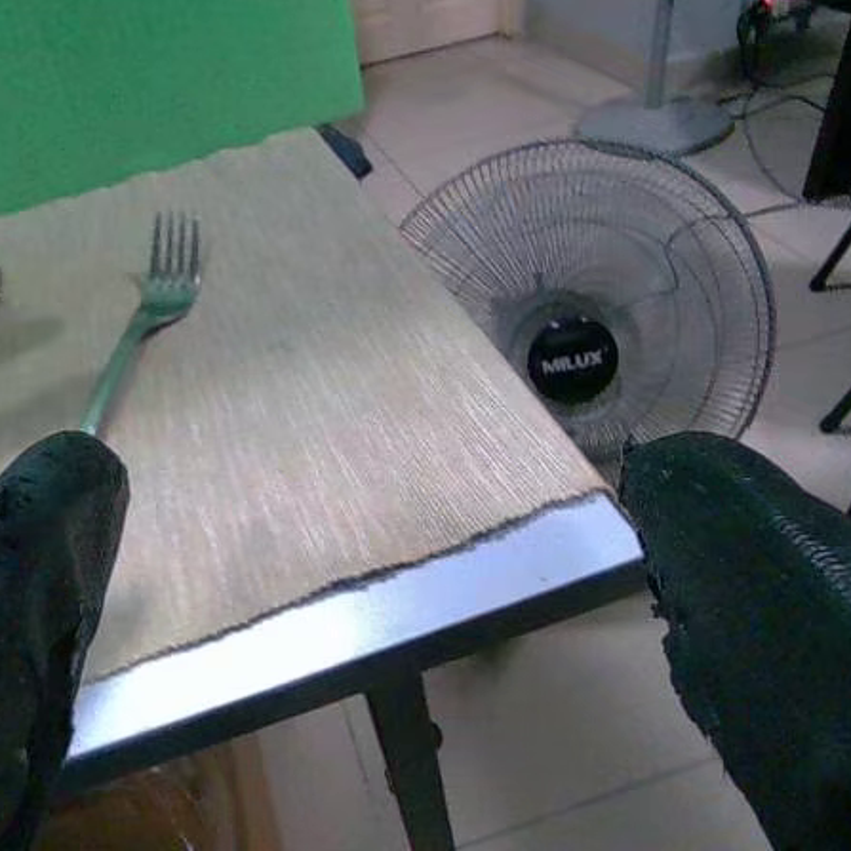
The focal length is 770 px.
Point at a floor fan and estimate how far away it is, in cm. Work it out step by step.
Pixel: (581, 301)
Opposite edges: (510, 149), (742, 432)
Size in the image = √((742 - 510)² + (432 - 149)²) = 366 px
Real size ≈ 37.1 cm
Depth = focal length · real size / size in the image = 770 · 37.1 / 366 = 78.1 cm
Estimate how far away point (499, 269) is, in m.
0.810
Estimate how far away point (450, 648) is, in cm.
19.3
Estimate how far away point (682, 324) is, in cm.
76.9
